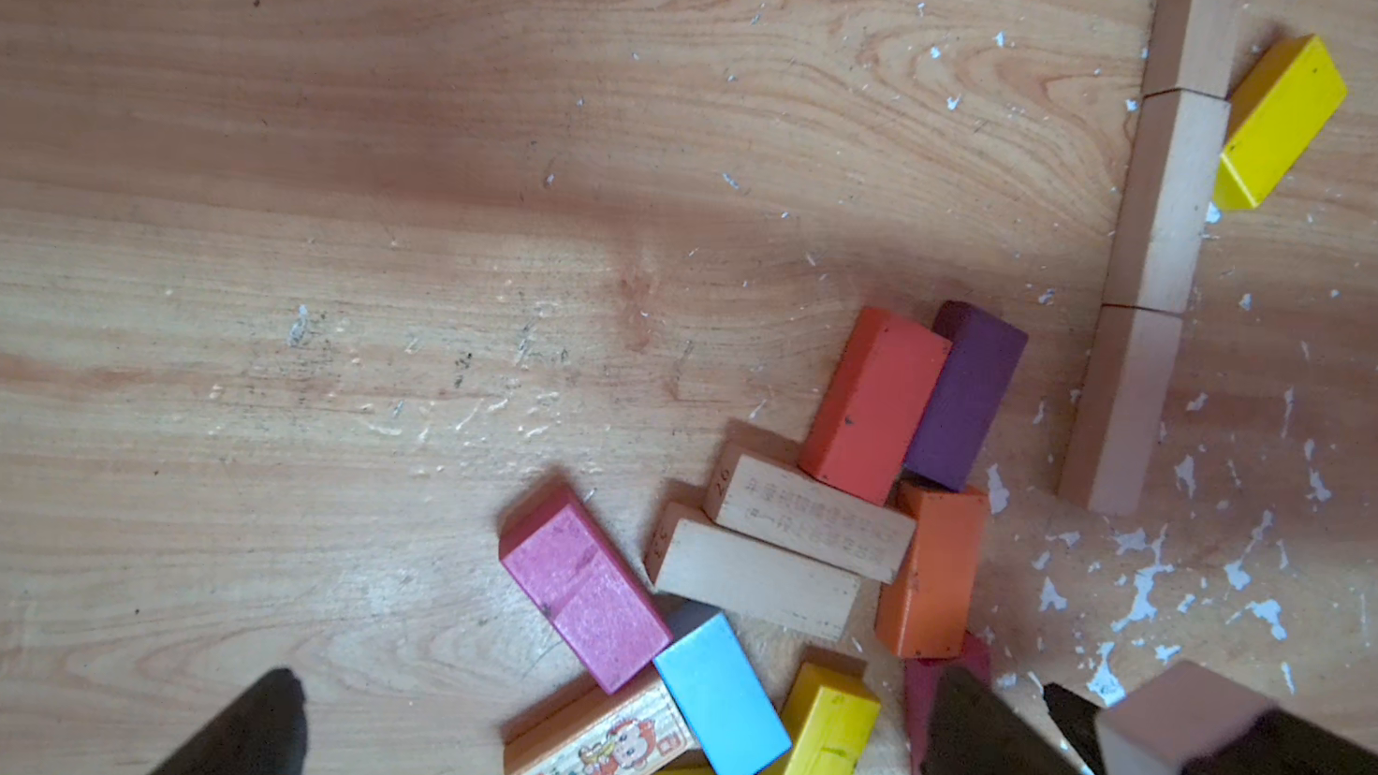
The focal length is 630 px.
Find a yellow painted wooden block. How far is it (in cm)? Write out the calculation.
Position in the image: (1282, 123)
Opposite edges: (1232, 94), (1305, 150)
Size in the image = √((1305 − 1232)² + (150 − 94)²) = 92 px
True size ≈ 3.5 cm
Depth = focal length × true size ÷ size in the image = 630 × 3.5 ÷ 92 = 24.0 cm
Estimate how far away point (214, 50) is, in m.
0.177
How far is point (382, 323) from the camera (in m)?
0.196
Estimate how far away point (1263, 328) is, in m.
0.273
